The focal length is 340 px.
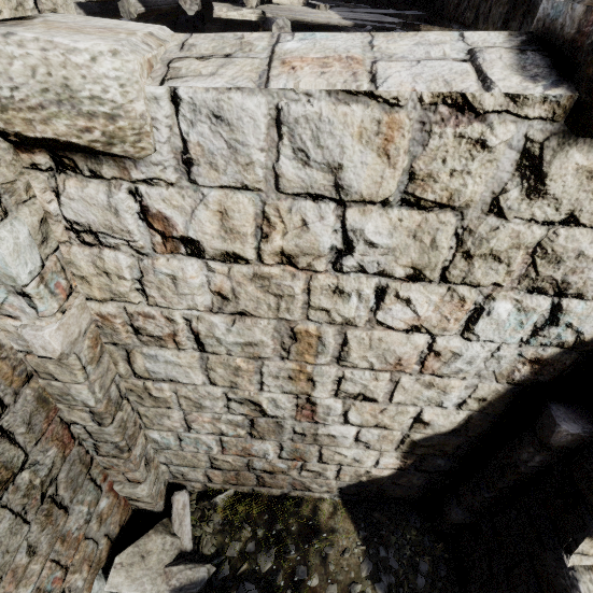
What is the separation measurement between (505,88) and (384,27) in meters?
5.02

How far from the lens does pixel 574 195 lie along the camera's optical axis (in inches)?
67.5

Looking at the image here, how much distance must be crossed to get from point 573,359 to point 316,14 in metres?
5.98

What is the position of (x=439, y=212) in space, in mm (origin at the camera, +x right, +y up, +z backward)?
(771, 446, -1838)

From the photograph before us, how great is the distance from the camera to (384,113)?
1.55 meters

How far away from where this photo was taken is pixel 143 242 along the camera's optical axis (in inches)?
83.8

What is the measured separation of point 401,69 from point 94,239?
192 centimetres

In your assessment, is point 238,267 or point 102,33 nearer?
point 102,33

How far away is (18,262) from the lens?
1.85m

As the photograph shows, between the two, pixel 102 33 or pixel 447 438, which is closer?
pixel 102 33

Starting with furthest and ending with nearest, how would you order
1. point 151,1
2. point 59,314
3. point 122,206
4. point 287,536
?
point 151,1
point 287,536
point 59,314
point 122,206

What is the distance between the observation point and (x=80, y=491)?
327 centimetres

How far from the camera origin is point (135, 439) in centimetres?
357

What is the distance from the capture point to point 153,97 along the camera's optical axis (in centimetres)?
160

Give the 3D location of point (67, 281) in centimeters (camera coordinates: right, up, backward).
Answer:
(-149, 9, -230)

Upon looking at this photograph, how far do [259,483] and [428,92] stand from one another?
474 cm

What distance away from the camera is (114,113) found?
5.19ft

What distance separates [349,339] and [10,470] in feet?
8.30

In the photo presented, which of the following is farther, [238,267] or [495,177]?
[238,267]

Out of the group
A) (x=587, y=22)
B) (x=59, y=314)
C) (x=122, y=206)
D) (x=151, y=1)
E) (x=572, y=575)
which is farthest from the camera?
(x=151, y=1)

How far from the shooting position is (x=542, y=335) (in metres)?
2.37

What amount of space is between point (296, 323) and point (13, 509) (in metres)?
2.39

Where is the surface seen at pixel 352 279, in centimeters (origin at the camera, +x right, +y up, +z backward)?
(36, 10, -218)
